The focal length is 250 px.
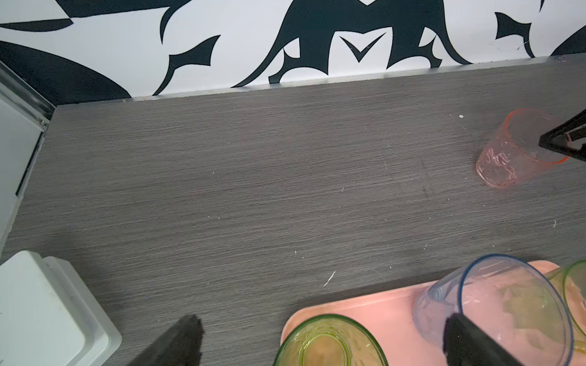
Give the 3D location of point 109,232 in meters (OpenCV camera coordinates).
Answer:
(-0.252, 0.064, 0.384)

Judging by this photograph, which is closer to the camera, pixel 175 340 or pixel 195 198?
pixel 175 340

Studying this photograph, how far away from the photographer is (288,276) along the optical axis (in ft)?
1.103

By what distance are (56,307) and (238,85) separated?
40.3cm

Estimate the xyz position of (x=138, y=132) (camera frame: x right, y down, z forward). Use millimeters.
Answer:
(-257, -79, 460)

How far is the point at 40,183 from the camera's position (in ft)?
1.403

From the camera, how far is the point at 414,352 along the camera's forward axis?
0.283 metres

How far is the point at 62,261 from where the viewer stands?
0.356 meters

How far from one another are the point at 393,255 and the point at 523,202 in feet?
0.735

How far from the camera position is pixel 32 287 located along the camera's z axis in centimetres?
30.4

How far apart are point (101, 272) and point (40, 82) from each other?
35.3 centimetres

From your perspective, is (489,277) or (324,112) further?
(324,112)

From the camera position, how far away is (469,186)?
1.212 ft

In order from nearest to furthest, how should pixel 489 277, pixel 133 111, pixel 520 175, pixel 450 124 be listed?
pixel 489 277
pixel 520 175
pixel 450 124
pixel 133 111

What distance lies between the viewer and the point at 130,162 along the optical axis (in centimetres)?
43.4

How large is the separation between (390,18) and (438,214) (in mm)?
326

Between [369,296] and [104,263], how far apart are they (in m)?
0.349

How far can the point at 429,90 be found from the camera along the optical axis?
46.1 cm

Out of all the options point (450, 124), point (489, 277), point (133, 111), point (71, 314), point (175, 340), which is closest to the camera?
point (175, 340)

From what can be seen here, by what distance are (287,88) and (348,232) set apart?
280mm

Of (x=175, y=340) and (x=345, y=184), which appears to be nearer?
(x=175, y=340)

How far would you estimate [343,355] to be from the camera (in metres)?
0.285

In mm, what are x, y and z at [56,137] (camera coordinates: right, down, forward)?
(-386, -70, 466)
